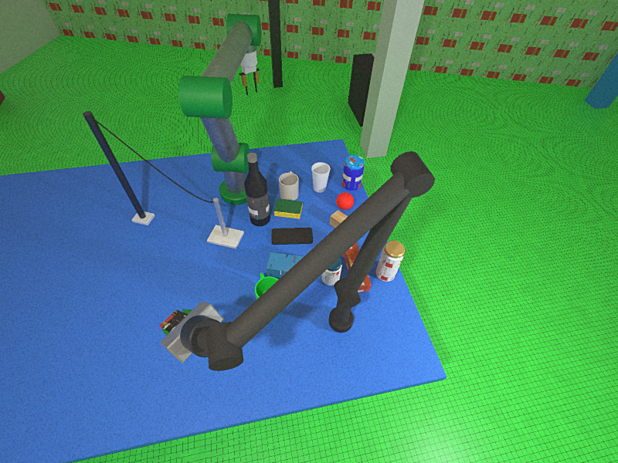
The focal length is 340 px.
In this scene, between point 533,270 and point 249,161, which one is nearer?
point 249,161

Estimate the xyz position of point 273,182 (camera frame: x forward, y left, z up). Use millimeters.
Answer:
(1425, 150, 205)

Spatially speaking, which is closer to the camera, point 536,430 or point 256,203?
point 256,203

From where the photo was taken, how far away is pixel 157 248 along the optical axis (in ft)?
3.936

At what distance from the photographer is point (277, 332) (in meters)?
1.015

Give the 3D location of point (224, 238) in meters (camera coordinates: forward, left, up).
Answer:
(1.216, 0.302, -0.023)

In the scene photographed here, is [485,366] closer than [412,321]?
No

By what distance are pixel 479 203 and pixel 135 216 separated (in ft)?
6.575

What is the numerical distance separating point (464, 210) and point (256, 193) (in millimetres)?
1567

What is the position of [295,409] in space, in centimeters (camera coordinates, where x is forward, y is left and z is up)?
(88.7, 3.5, -46.4)

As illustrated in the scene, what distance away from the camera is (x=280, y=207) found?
1289 mm

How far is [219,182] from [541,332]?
1.689 m

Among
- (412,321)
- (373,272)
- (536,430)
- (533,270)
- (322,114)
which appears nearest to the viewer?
(412,321)

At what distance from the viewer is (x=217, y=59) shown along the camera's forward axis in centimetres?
102.5

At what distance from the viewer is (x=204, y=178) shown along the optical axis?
143.0 cm

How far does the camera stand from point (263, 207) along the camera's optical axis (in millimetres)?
1205

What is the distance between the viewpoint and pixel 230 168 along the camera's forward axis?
1.213m

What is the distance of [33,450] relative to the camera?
818mm

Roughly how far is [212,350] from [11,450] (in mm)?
707

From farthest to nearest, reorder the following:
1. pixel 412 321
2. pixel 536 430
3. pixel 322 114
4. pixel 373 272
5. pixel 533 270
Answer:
pixel 322 114, pixel 533 270, pixel 536 430, pixel 373 272, pixel 412 321

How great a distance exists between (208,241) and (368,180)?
141.5 cm

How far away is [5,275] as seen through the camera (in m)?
1.116

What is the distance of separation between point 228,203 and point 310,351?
2.173 feet
